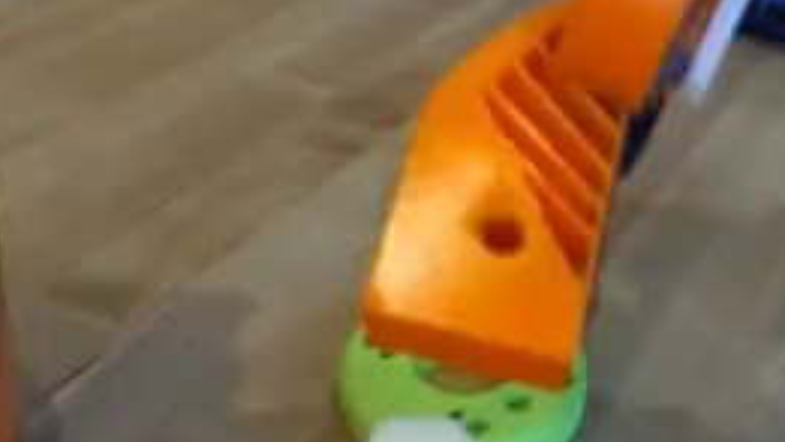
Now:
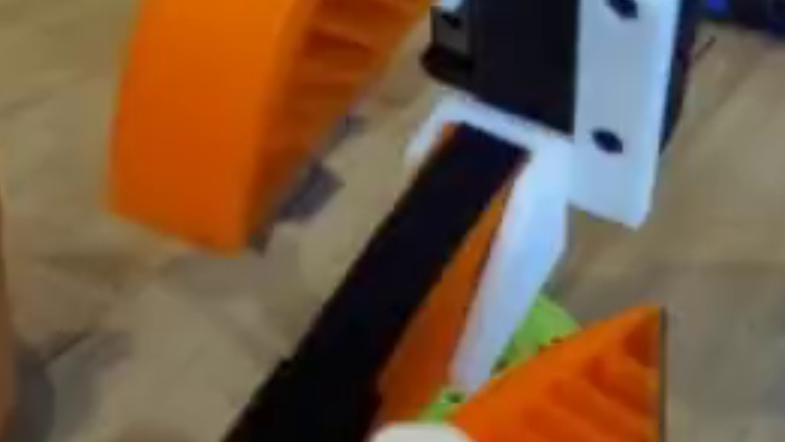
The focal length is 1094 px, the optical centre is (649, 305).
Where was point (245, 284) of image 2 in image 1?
[249, 308]
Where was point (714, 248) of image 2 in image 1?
[712, 255]
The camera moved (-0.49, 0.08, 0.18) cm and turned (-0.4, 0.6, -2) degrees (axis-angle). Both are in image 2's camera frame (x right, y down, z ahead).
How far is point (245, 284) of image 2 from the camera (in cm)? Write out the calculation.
Match in image 1: (249, 308)
Lens distortion: small
Without the rotation = (249, 308) rotated by (0.4, -0.6, 2) degrees = (236, 286)
Shift in x = 236 − 245 = -9 px, too small to triangulate
Estimated depth ≈ 43.2 cm
